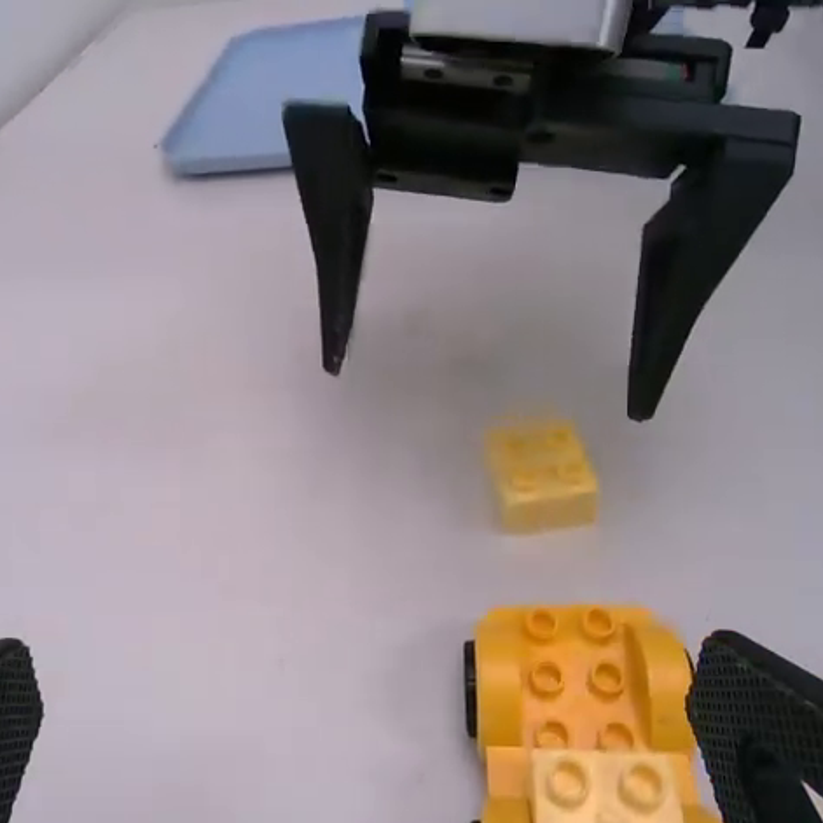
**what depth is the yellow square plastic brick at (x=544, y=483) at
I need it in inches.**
9.3

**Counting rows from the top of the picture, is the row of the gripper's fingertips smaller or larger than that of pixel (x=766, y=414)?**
larger

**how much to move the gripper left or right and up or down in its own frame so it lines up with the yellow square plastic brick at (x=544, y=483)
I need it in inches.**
2.5 to the right, then 1.9 down

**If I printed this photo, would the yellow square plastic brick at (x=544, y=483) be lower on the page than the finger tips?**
no

